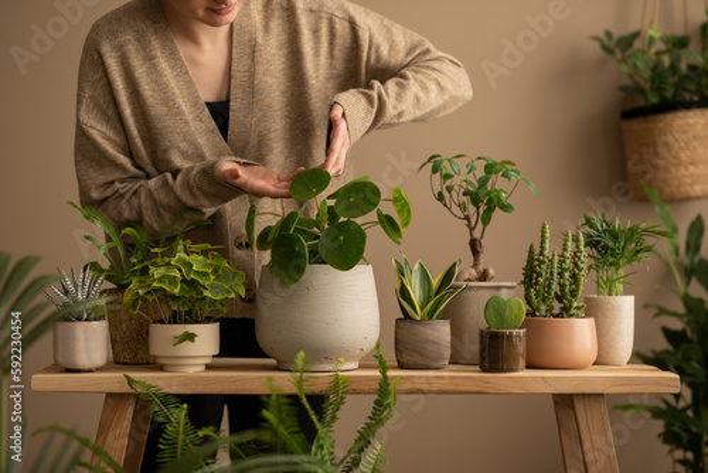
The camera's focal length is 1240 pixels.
Q1. Say the depth of the green leafy plant near (326, 225). [feet]
A1. 7.4 ft

Q2. Say the depth of the concrete pot near (319, 317). [feet]
A2. 7.2 ft

Q3. Say the depth of the spot at (283, 26). [feet]
A3. 8.9 ft

Q4. Say the depth of the spot at (128, 81). [feet]
A4. 8.6 ft

